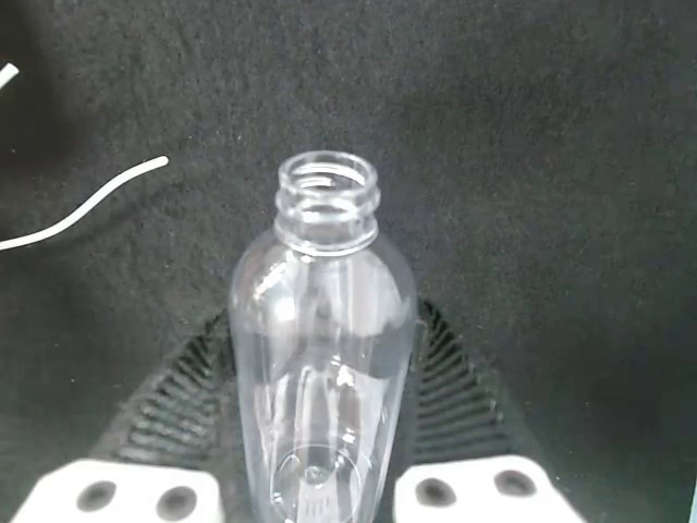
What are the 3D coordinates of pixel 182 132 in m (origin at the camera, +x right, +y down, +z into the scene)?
(-0.063, -0.049, 0.194)

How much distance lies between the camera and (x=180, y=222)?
20.1 cm

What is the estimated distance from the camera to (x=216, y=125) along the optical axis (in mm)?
192

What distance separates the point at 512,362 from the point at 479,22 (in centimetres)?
13.3

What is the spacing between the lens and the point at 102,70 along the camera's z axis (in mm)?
192

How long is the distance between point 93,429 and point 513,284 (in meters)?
0.20

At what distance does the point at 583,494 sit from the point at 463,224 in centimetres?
13.2

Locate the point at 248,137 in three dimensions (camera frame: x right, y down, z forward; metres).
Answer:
(-0.037, -0.046, 0.192)

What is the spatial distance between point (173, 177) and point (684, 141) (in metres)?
0.19

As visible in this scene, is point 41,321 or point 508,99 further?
point 41,321

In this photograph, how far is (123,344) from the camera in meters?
0.21

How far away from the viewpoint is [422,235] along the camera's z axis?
19.5 centimetres

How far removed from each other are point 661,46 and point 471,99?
0.07 m

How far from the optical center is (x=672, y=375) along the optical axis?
0.20 metres

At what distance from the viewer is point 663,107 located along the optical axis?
0.589 feet

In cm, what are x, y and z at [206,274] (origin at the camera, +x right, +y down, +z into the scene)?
(-5.6, 0.7, 20.4)

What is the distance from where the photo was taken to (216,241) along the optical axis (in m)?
0.20

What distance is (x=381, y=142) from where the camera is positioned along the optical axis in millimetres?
189

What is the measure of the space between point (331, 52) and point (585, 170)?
10.5 centimetres
